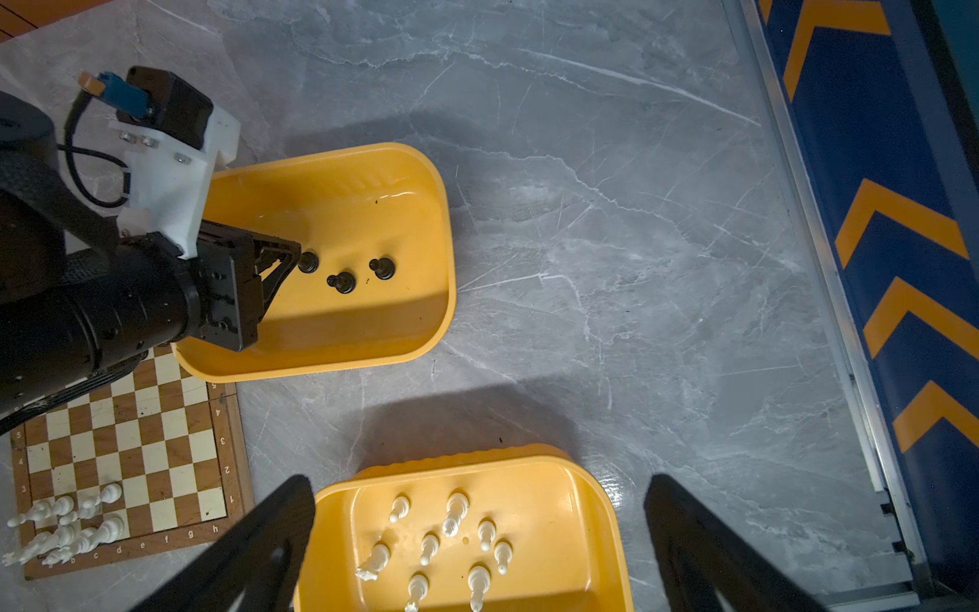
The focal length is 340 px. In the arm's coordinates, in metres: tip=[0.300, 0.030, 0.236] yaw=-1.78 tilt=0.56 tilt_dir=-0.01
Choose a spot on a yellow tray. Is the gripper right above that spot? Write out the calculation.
Yellow tray: at (545, 502)
Where the gripper would land: (505, 376)
Offset right in the picture ≈ 0.035 m
Offset up in the picture ≈ -0.102 m
Picture right, in the arm's axes = (cos(yaw), sin(yaw)) = (cos(-1.78), sin(-1.78)) = (-0.208, -0.978)
Picture up, in the arm's axes = (-sin(yaw), cos(yaw)) = (0.978, -0.208)
Move = offset right × picture right + offset up × picture up = 0.035 × (-0.208, -0.978) + (-0.102) × (0.978, -0.208) = (-0.107, -0.013) m
New position = tip + move = (0.300, 0.030) + (-0.107, -0.013) = (0.193, 0.017) m
Length of the move = √((-0.107)² + (-0.013)²) = 0.108 m
Lined up (within 0.02 m)? 0.108 ≥ 0.02, so no
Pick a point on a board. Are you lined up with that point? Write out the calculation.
Board: at (151, 434)
Where the gripper would land: (505, 376)
Offset right in the picture ≈ -0.341 m
Offset up in the picture ≈ -0.053 m
Picture right, in the arm's axes = (cos(yaw), sin(yaw)) = (cos(-1.78), sin(-1.78)) = (-0.208, -0.978)
Picture up, in the arm's axes = (-sin(yaw), cos(yaw)) = (0.978, -0.208)
Move = offset right × picture right + offset up × picture up = -0.341 × (-0.208, -0.978) + (-0.053) × (0.978, -0.208) = (0.019, 0.345) m
New position = tip + move = (0.300, 0.030) + (0.019, 0.345) = (0.319, 0.375) m
Length of the move = √(0.019² + 0.345²) = 0.346 m
Lined up (within 0.02 m)? 0.346 ≥ 0.02, so no
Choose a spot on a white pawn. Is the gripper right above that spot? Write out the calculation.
White pawn: at (457, 508)
Where the gripper would land: (505, 376)
Offset right in the picture ≈ -0.041 m
Offset up in the picture ≈ -0.104 m
Picture right, in the arm's axes = (cos(yaw), sin(yaw)) = (cos(-1.78), sin(-1.78)) = (-0.208, -0.978)
Picture up, in the arm's axes = (-sin(yaw), cos(yaw)) = (0.978, -0.208)
Move = offset right × picture right + offset up × picture up = -0.041 × (-0.208, -0.978) + (-0.104) × (0.978, -0.208) = (-0.093, 0.062) m
New position = tip + move = (0.300, 0.030) + (-0.093, 0.062) = (0.207, 0.092) m
Length of the move = √((-0.093)² + 0.062²) = 0.112 m
Lined up (within 0.02 m)? 0.112 ≥ 0.02, so no
